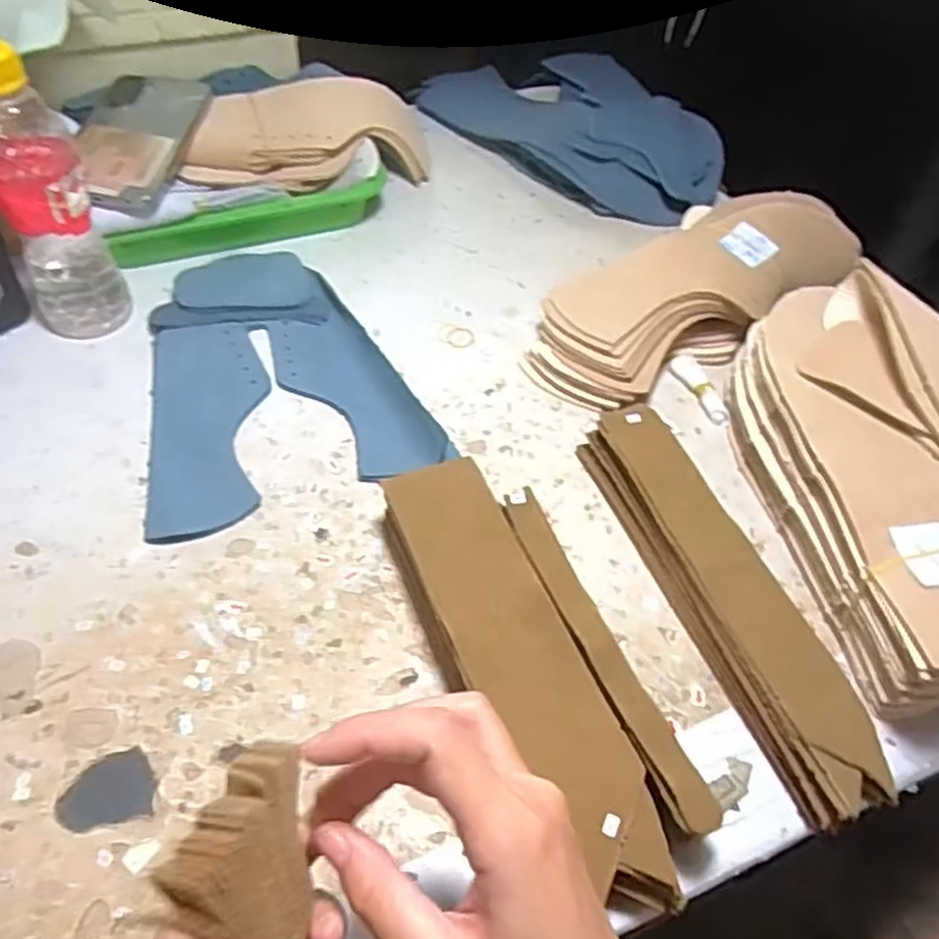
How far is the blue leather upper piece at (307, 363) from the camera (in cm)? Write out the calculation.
Edge pixels: (150, 451), (457, 453)
Actual size ≈ 21.2 cm
Apparent size = √((457 - 150)² + (453 - 451)²) = 307 px
Focal length ≈ 760 px
Depth = focal length · actual size / apparent size = 760 · 21.2 / 307 = 52.5 cm
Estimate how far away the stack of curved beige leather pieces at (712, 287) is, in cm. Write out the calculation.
Edge pixels: (533, 379), (844, 223)
Actual size ≈ 25.8 cm
Apparent size = √((844 - 533)² + (379 - 223)²) = 348 px
Depth = focal length · actual size / apparent size = 760 · 25.8 / 348 = 56.3 cm
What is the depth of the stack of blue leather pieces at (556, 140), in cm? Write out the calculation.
Edge pixels: (476, 68), (710, 205)
Actual size ≈ 26.4 cm
Apparent size = √((710 - 476)² + (205 - 68)²) = 271 px
Depth = focal length · actual size / apparent size = 760 · 26.4 / 271 = 74.0 cm
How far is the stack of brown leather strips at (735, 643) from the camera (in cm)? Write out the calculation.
Edge pixels: (611, 411), (862, 812)
Actual size ≈ 26.2 cm
Apparent size = √((862 - 611)² + (812 - 411)²) = 473 px
Depth = focal length · actual size / apparent size = 760 · 26.2 / 473 = 42.1 cm
